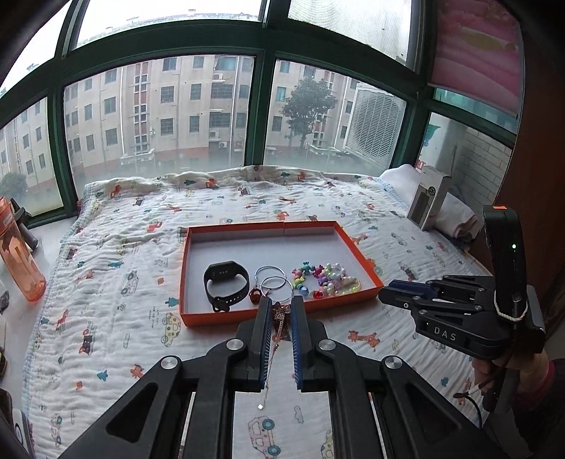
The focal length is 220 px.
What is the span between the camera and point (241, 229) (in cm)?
40.7

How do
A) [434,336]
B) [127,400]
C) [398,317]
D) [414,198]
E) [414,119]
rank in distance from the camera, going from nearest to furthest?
[127,400] < [434,336] < [398,317] < [414,198] < [414,119]

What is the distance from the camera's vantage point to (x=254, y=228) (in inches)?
16.29

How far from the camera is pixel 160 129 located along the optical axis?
45.7cm

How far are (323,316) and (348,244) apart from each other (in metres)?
0.172

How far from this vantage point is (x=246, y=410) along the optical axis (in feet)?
0.595

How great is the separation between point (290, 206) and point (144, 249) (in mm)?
349

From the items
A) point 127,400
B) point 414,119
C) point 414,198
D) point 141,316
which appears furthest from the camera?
point 414,119

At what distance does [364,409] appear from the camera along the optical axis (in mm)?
44

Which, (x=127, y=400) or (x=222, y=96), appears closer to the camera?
(x=127, y=400)

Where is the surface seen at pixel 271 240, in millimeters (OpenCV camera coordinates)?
(-22, -10, 420)

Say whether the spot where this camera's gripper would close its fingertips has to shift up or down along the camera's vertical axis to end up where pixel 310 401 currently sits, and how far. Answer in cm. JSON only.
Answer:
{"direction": "down", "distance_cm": 14.0}

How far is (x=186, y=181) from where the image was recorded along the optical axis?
0.532 metres

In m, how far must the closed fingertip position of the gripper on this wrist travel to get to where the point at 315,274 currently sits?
0.232

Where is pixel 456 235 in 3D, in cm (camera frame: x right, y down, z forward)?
(52.0, -3.0, 49.7)

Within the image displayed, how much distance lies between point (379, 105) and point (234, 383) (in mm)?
882

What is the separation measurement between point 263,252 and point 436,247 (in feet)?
1.521

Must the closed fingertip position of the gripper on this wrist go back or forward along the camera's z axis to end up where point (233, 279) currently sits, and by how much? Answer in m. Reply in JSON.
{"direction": "forward", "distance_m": 0.200}

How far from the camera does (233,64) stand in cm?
41.1

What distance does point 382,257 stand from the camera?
0.421 m

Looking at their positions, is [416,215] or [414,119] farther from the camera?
[414,119]

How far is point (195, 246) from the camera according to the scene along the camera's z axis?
0.376 metres

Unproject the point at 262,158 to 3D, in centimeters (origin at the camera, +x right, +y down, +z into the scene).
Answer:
(-6.0, -25.1, 58.8)

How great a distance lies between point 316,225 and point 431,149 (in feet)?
2.982

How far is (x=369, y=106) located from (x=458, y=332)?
2.565 feet

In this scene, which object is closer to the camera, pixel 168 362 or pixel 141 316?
pixel 168 362

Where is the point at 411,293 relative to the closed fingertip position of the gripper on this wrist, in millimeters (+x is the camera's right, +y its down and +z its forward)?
(127, 12, 53)
